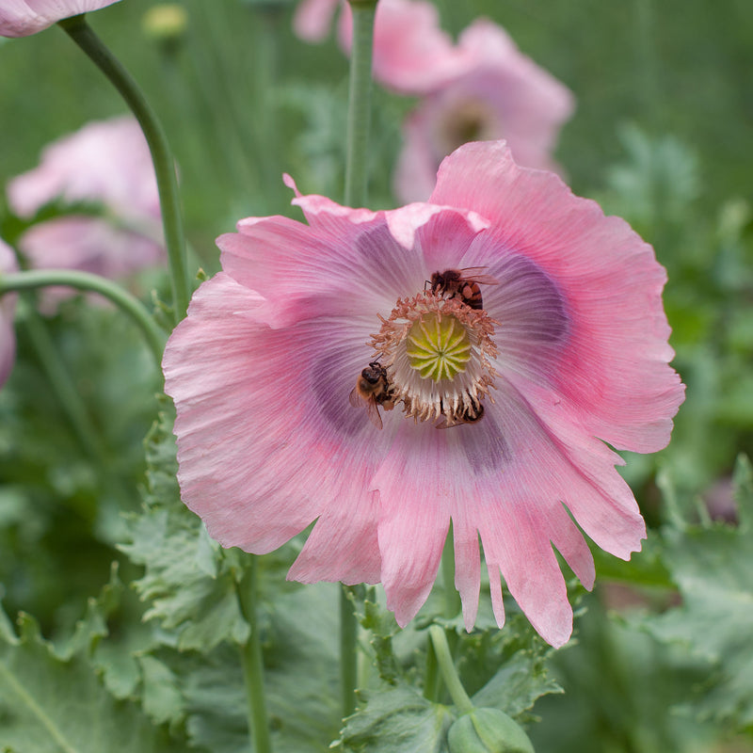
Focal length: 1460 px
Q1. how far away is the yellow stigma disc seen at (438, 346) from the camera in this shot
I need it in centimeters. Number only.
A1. 31.5

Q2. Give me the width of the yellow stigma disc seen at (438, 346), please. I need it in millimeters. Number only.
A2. 14

